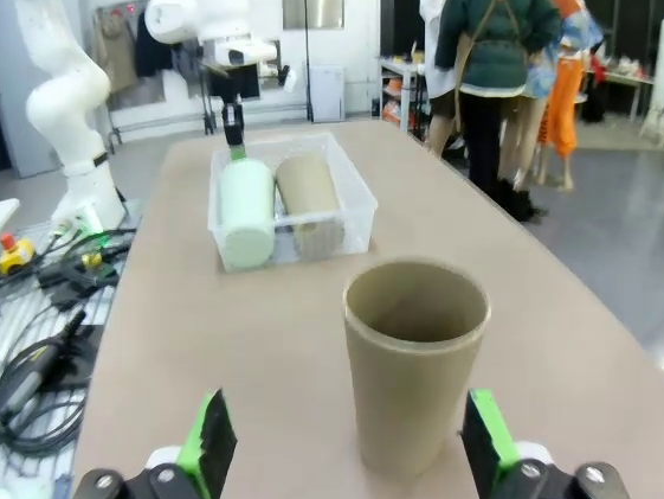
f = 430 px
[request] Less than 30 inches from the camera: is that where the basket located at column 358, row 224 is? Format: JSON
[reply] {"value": true}
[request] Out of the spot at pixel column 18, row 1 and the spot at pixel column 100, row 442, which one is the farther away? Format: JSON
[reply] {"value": "spot at pixel column 18, row 1"}
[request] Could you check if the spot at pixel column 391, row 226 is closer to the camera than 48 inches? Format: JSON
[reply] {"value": true}
